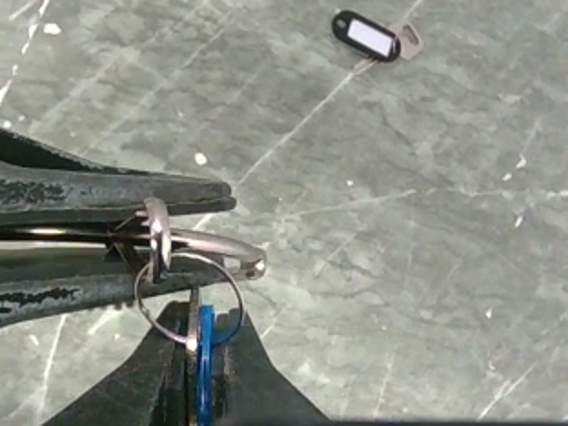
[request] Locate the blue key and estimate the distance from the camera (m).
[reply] [202, 350], 0.12 metres
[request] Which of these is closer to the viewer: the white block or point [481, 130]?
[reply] White block not found
